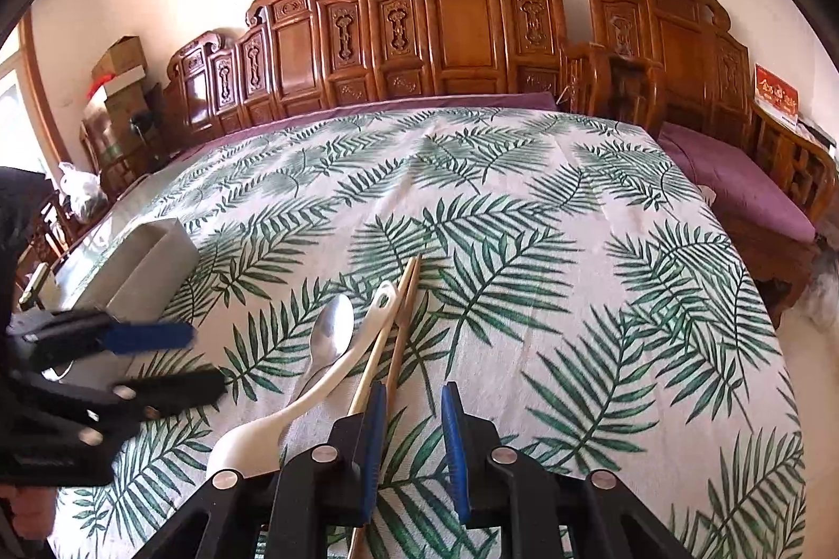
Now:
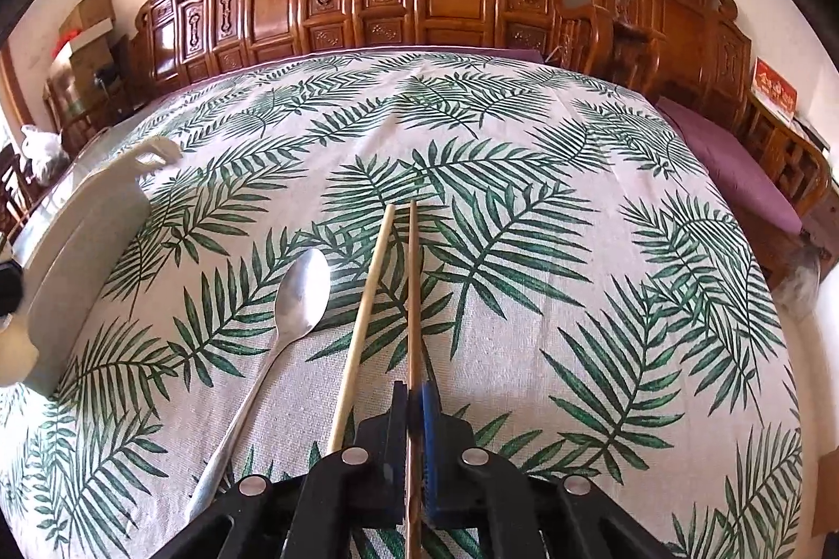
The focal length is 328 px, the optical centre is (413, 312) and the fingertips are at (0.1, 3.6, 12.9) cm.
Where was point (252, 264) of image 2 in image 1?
[291, 306]
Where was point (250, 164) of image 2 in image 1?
[286, 222]
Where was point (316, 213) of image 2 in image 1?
[343, 266]
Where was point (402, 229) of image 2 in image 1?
[412, 277]
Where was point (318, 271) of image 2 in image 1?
[344, 312]
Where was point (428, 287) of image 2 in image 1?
[430, 324]
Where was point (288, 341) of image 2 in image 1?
[320, 366]
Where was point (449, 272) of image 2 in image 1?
[447, 311]
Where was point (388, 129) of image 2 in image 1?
[404, 189]
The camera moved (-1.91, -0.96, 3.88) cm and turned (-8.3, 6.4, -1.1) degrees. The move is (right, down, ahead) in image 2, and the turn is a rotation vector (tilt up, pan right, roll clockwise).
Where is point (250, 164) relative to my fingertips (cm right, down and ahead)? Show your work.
Same point in image 1: (286, 222)
Lens distortion: too large to triangulate
Depth by eye ≈ 23.8 cm
Right of the camera ≈ -14.1 cm
Down from the camera ≈ -12.8 cm
From the fingertips = (right, down, depth) − fingertips = (-14.1, -12.8, 23.8) − (0.1, 3.6, 12.9) = (-14.2, -16.4, 10.9) cm
Between the fingers? no
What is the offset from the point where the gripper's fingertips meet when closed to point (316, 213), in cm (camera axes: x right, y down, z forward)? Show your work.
Same point in image 1: (343, 266)
Lens distortion: too large to triangulate
Depth by eye ≈ 19.4 cm
Right of the camera ≈ -6.1 cm
Down from the camera ≈ -6.2 cm
From the fingertips = (right, down, depth) − fingertips = (-6.1, -6.2, 19.4) − (0.1, 3.6, 12.9) = (-6.2, -9.8, 6.5) cm
Between the fingers? no
